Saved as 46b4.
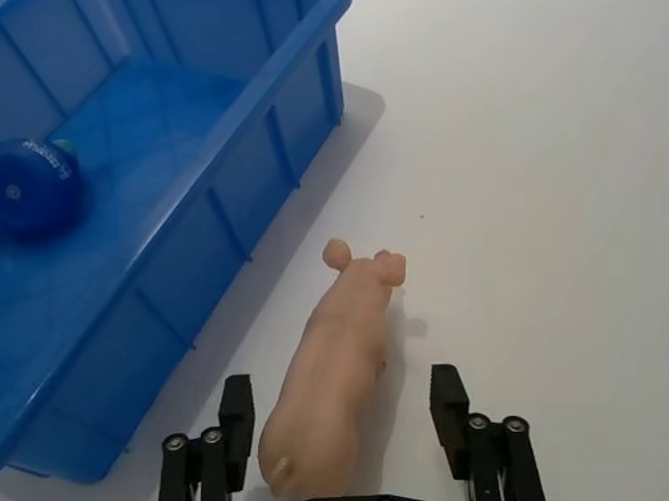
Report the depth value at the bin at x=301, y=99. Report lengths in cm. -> 23.8 centimetres
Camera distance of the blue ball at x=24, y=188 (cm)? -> 24.9 centimetres
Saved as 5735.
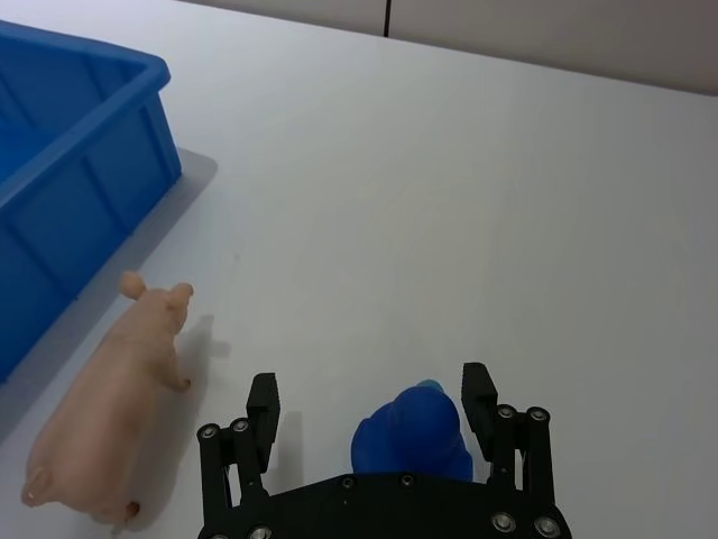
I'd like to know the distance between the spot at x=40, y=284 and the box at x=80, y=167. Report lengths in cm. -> 5.7 centimetres
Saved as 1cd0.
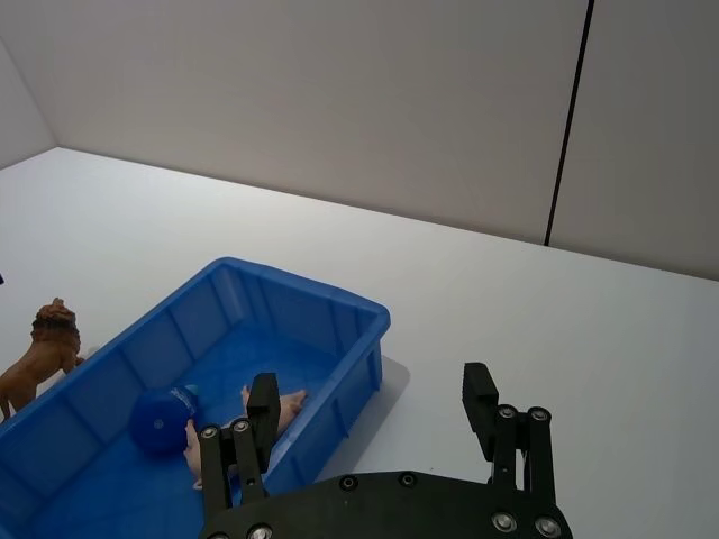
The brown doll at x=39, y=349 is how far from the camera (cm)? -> 36.5 centimetres
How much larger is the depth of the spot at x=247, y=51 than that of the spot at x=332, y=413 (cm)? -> 25.2 centimetres
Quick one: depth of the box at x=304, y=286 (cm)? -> 35.8 centimetres
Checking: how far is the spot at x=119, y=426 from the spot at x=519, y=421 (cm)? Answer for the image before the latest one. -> 13.4 centimetres
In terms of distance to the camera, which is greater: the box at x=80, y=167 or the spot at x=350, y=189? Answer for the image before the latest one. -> The spot at x=350, y=189
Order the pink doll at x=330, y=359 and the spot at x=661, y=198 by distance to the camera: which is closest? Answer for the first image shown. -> The pink doll at x=330, y=359
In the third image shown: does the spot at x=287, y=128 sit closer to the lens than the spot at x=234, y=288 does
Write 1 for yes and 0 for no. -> 0
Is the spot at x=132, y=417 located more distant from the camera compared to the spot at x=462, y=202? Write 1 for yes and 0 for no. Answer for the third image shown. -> 0
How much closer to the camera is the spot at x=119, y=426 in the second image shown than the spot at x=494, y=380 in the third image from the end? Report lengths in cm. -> 5.2 centimetres
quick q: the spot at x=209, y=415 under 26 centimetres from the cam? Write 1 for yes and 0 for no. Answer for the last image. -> 0
